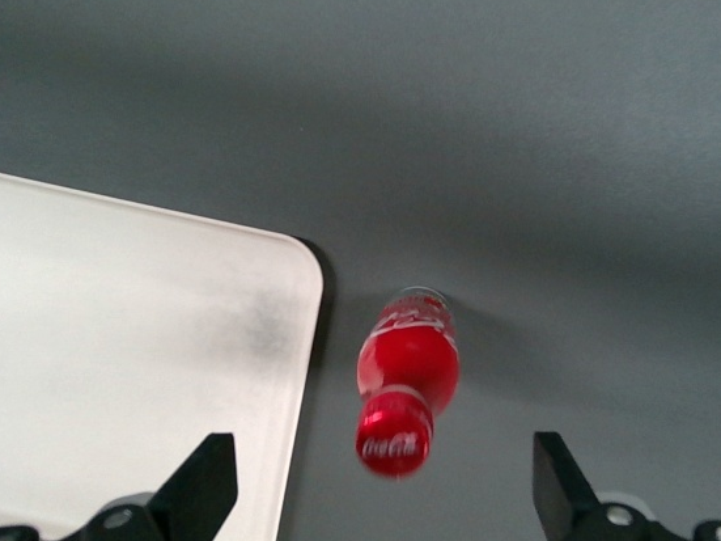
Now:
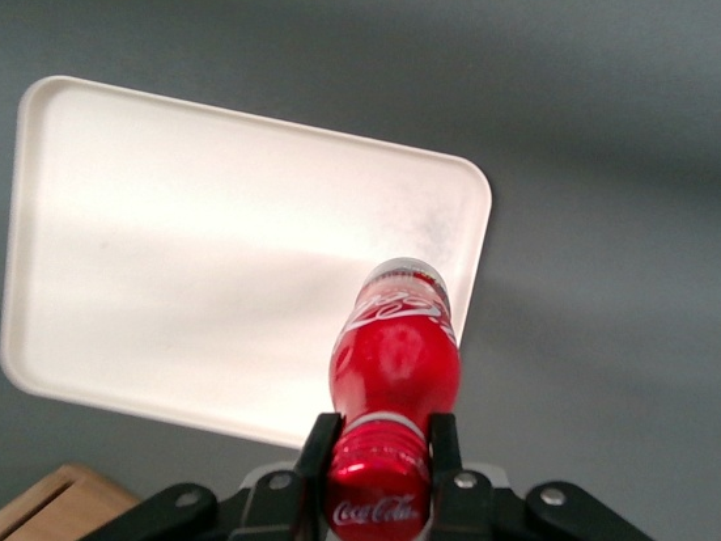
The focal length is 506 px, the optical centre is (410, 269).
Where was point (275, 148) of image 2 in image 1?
[88, 221]
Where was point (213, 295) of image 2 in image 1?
[26, 380]
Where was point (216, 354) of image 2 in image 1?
[30, 445]
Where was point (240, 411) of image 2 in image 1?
[58, 510]
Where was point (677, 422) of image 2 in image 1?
hidden
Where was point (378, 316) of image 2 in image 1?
moved
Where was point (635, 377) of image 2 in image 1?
[501, 485]
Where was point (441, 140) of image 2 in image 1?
[270, 214]
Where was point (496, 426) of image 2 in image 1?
[343, 534]
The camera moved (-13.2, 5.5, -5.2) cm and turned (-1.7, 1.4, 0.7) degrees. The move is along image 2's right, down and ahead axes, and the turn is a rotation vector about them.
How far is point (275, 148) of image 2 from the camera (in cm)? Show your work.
Same point in image 1: (88, 221)
Lens distortion: small
Without the rotation = (88, 221) rotated by (1.7, -1.4, -0.7) degrees = (69, 209)
Disparity in x = 69 - 275 = -206 px
Pixels from centre = 69 - 410 = -341 px
Depth = (focal length * move right - pixels from centre * move ahead) / disparity = (506 * (-13.2) - (-341) * (-5.2)) / (-206) = (-6679.2 - 1773.2) / (-206) = -8452.4 / (-206) = 41.0 cm
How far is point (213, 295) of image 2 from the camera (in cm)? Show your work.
Same point in image 1: (26, 380)
Lens distortion: small
Without the rotation = (26, 380) rotated by (1.7, -1.4, -0.7) degrees = (10, 371)
Disparity in x = 10 - 213 = -203 px
Pixels from centre = 10 - 410 = -400 px
Depth = (focal length * move right - pixels from centre * move ahead) / disparity = (506 * (-13.2) - (-400) * (-5.2)) / (-203) = (-6679.2 - 2080) / (-203) = -8759.2 / (-203) = 43.1 cm
